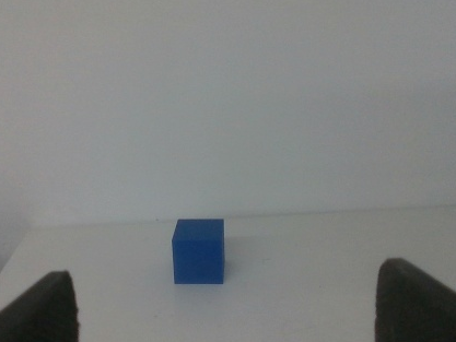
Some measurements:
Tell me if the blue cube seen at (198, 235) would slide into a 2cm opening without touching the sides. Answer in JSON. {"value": false}
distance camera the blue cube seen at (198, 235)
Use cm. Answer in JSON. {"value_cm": 51}
